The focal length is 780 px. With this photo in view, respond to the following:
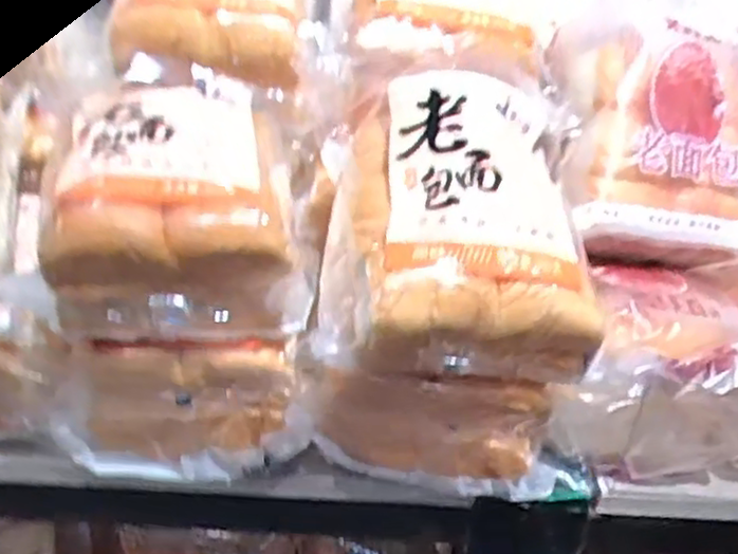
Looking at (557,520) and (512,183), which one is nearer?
(512,183)

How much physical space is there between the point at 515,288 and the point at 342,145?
0.180 metres

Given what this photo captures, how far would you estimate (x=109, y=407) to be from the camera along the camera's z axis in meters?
0.499

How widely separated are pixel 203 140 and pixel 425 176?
0.131 meters

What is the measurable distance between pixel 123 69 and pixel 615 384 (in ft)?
1.291

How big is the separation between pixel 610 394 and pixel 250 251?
249mm

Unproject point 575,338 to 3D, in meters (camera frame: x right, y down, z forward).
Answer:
(0.121, 0.036, 0.458)

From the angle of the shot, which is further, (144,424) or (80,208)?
(144,424)

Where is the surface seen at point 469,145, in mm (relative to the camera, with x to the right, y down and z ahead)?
(59, -77, 460)

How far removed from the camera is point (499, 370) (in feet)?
1.530

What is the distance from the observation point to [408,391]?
48.1 cm

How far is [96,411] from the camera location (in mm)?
501

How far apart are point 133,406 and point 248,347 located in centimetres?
9.0

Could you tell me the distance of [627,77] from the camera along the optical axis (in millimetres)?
574

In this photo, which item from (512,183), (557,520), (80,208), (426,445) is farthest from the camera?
(557,520)

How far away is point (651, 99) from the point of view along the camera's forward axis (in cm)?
58.0

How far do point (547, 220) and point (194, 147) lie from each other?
21.2cm

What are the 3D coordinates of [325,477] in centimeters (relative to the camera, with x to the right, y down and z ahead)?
(-3.0, 13.8, 53.9)

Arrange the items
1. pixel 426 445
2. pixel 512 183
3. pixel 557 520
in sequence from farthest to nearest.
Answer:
pixel 557 520, pixel 426 445, pixel 512 183

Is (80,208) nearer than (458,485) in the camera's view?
Yes

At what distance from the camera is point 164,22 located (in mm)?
517

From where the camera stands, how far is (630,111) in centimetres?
56.4

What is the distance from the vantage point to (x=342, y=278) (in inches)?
18.29
